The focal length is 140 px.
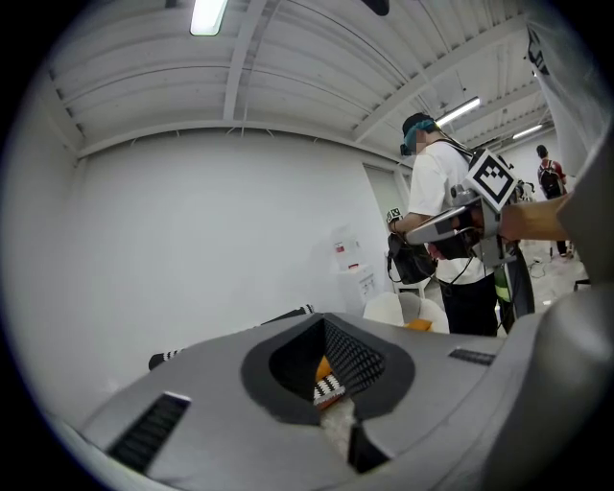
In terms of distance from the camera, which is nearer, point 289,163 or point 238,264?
point 238,264

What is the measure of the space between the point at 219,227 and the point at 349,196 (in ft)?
5.53

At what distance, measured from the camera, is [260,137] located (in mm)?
1514

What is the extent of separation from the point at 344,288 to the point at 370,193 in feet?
5.53

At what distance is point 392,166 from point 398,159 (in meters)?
0.23

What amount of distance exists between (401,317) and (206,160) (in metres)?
2.49

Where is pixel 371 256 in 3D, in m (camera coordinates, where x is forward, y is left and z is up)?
(1.934, -0.817, -0.209)

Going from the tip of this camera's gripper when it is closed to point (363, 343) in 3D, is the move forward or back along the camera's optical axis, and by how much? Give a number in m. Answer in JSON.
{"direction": "back", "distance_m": 0.045}

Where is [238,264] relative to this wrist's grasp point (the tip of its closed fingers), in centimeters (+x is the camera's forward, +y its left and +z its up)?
(103.0, 64.8, -13.9)

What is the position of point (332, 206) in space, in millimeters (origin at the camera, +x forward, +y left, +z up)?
(1778, -239, 443)

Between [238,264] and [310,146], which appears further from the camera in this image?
[310,146]

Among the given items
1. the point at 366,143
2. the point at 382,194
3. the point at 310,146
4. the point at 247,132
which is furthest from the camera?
the point at 382,194

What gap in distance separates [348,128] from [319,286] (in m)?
2.52

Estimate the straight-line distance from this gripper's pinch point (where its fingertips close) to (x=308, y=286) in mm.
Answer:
1337

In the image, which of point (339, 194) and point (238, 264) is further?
point (339, 194)

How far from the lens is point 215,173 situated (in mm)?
1185

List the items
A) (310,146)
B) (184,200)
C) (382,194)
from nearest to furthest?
(184,200) < (310,146) < (382,194)

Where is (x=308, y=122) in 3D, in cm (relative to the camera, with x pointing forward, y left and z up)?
(173.2, 7.4, 172.9)

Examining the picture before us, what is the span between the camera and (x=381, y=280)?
1931 mm

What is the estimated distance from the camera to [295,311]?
4.009 feet

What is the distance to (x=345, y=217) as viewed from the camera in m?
1.85

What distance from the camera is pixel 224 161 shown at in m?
1.25

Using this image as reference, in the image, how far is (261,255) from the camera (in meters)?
1.25

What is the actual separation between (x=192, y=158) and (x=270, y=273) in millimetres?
1419

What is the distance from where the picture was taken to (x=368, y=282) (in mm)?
1353

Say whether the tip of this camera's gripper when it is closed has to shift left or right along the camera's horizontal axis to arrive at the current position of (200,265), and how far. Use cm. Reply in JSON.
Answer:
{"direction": "left", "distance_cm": 92.9}

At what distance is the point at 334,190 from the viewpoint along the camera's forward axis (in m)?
1.87
